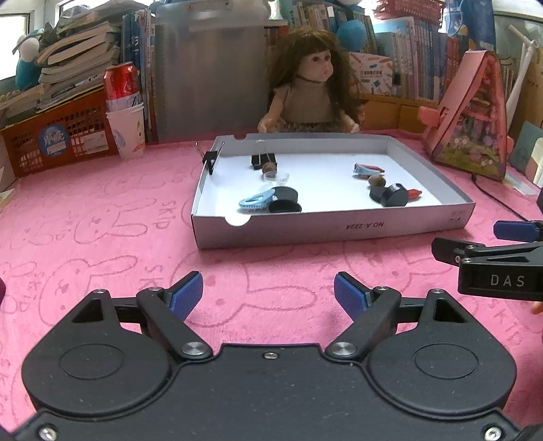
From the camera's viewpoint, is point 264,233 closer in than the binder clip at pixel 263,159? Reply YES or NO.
YES

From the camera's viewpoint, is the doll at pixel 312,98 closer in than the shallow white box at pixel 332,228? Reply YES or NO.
NO

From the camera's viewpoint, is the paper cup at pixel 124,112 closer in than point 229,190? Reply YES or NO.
NO

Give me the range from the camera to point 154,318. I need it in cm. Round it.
It's about 7 centimeters away.

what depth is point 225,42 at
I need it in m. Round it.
It's roughly 0.42 meters from the lens.

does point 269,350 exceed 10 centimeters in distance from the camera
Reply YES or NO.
NO

